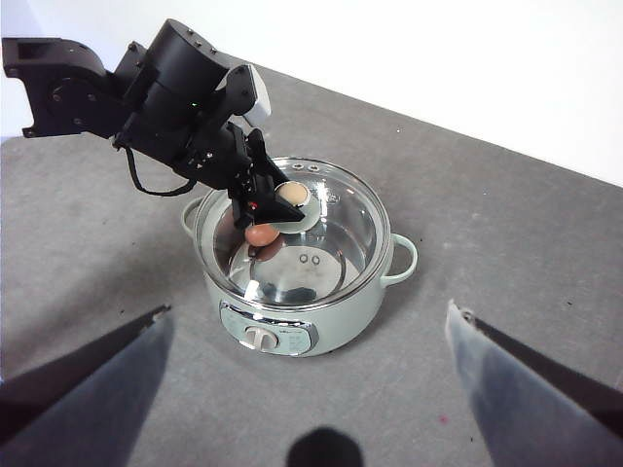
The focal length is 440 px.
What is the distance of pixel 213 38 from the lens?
41.75 inches

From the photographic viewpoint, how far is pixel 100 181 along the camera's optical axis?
2.587ft

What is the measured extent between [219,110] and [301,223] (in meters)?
0.169

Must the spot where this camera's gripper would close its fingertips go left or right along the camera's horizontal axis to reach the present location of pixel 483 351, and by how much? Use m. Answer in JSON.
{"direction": "right", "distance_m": 0.042}

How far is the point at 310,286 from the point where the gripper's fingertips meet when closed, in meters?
0.479

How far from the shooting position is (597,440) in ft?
0.249

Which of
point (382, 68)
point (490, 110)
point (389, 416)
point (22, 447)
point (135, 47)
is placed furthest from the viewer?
point (382, 68)

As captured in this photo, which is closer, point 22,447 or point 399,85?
point 22,447

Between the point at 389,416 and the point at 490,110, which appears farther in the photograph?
the point at 490,110

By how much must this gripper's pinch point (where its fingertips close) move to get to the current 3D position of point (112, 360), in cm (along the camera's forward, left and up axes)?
(-4.0, 4.4, -0.1)

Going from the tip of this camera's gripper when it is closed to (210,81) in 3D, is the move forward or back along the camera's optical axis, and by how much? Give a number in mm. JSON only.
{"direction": "forward", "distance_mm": 227}

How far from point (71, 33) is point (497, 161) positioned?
1074mm

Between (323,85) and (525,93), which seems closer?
(525,93)

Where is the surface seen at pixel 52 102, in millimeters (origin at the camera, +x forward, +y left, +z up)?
(331, 201, 98)

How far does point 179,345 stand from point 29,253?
307 millimetres

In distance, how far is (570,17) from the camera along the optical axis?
0.642m

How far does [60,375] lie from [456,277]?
2.043 ft

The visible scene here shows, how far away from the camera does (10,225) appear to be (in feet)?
2.378

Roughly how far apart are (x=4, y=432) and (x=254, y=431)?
49.7 cm

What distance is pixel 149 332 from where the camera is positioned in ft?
0.358

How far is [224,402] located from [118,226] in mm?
355

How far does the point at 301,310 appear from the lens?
47.5 cm

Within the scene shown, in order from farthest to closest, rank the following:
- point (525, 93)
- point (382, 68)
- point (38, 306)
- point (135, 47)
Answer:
point (382, 68) → point (525, 93) → point (38, 306) → point (135, 47)

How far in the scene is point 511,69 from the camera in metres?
0.744

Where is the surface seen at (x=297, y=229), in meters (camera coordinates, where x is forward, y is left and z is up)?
(0.502, 0.025, 0.003)

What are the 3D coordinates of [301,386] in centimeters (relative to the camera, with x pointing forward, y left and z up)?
(55.3, 2.3, -19.5)

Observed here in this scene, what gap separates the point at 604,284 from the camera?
0.639m
